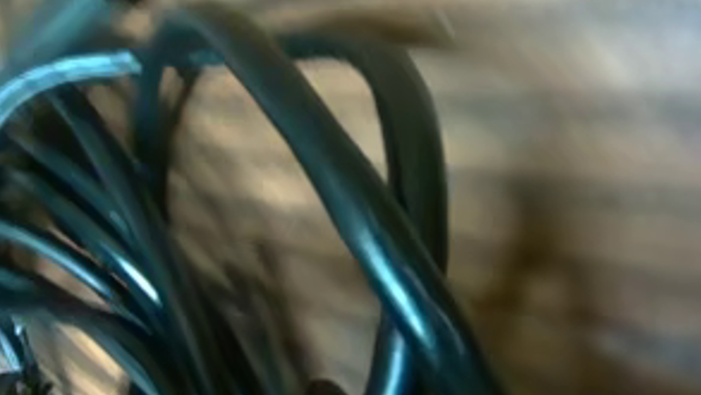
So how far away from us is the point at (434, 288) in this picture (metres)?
About 0.07 m.
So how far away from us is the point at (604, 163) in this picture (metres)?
About 0.08 m.
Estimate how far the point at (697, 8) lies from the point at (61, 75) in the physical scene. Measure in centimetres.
About 9 cm.
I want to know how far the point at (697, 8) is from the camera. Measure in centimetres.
About 7 cm.
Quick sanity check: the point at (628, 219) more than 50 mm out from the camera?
Yes.
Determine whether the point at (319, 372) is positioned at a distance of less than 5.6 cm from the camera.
No.
